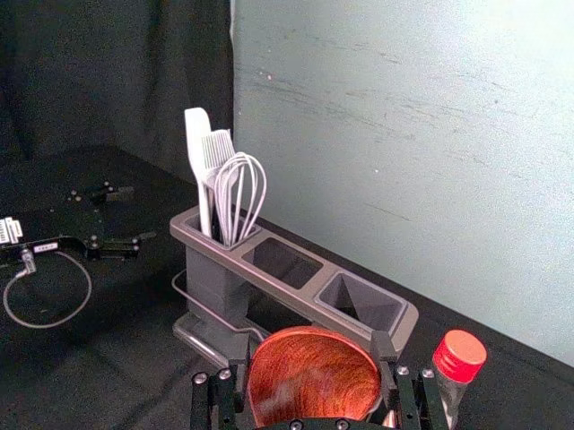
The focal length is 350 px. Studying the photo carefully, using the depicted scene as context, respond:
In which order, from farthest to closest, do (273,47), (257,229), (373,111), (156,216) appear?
(273,47), (373,111), (156,216), (257,229)

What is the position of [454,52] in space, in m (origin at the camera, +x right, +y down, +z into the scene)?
(0.307, -0.299, 0.640)

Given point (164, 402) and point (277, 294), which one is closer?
point (277, 294)

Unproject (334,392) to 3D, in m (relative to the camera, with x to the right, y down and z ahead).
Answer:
(0.021, 0.077, 0.153)

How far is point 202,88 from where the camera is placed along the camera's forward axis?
898mm

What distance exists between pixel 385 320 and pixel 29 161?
78.1cm

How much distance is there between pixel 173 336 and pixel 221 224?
0.569ft

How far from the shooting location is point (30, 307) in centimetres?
42.5

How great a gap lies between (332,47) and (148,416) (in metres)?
0.733

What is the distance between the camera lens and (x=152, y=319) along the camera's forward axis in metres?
0.435

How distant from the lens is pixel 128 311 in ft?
1.443

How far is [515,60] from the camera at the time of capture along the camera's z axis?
23.49 inches

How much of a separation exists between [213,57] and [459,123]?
584 millimetres

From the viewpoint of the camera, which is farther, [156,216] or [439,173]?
[439,173]

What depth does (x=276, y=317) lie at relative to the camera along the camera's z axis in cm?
46.6

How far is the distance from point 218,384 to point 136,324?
0.339 meters

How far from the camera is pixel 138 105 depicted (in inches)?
33.49

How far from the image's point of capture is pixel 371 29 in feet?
2.294

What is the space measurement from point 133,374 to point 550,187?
28.95 inches

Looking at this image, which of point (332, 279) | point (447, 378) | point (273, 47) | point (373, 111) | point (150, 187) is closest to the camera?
point (447, 378)

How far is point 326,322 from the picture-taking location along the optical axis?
0.887 ft

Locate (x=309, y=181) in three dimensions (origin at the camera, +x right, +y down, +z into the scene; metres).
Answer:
(0.061, -0.090, 0.925)

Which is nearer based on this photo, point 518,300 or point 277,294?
point 277,294
